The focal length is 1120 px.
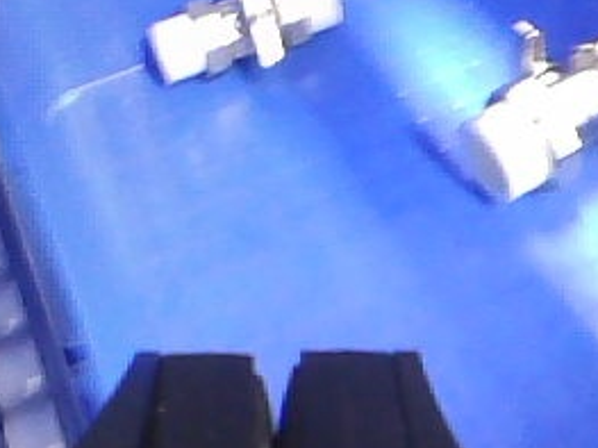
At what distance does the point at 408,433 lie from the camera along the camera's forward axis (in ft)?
0.332

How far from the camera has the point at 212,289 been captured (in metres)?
0.463

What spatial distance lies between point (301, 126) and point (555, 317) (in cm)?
15.1

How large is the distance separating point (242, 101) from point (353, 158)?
6.7 centimetres

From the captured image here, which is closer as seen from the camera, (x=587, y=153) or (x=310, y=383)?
(x=310, y=383)

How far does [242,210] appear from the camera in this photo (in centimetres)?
49.2

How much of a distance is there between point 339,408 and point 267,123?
0.426m

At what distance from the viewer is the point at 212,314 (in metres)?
0.455

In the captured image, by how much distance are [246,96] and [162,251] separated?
96mm

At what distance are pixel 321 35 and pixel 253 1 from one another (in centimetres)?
4.2

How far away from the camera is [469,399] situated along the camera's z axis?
419mm

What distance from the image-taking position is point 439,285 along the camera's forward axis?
1.489 feet

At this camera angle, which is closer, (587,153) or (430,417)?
(430,417)

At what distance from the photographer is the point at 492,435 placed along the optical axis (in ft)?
1.341

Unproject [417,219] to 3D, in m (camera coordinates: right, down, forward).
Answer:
(0.050, -0.002, 0.478)

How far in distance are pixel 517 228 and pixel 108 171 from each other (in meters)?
0.186

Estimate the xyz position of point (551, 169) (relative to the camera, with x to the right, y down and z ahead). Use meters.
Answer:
(0.105, -0.023, 0.472)

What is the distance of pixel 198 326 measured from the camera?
1.482 ft

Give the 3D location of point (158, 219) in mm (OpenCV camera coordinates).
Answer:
(-62, -2, 495)

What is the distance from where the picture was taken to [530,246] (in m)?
0.459

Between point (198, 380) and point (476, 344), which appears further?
point (476, 344)
